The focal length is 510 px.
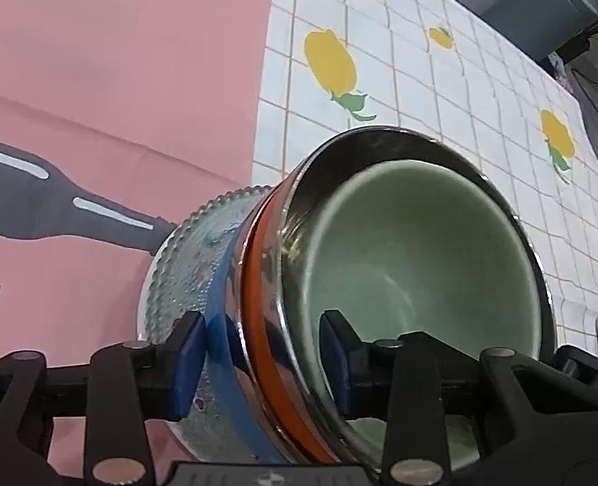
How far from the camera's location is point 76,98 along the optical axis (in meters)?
0.233

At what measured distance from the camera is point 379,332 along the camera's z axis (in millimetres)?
172

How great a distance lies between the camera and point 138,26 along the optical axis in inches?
10.66

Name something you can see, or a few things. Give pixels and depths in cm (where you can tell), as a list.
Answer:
- blue band (223, 327)
- beaded glass plate (192, 239)
- pink placemat (29, 20): 23.1 cm
- pale green bowl (417, 239): 17.1 cm
- orange band (253, 296)

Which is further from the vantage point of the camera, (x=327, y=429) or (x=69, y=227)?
(x=69, y=227)

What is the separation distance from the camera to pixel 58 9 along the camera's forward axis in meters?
0.244

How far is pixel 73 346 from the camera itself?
0.194 m

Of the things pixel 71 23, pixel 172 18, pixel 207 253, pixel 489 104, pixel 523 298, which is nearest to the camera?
pixel 523 298

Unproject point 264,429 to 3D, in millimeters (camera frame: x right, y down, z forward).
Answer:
(-8, 47, 121)

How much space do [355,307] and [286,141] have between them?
0.531 feet

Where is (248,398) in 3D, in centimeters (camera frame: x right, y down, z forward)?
(-1.2, 3.9, 12.2)

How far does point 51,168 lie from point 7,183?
23mm

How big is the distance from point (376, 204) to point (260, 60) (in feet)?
0.652

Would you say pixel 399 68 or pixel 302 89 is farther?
pixel 399 68

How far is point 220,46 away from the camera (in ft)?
0.988

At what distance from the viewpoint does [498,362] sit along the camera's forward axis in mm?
94

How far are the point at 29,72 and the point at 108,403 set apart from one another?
211 mm

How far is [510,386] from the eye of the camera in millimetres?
85
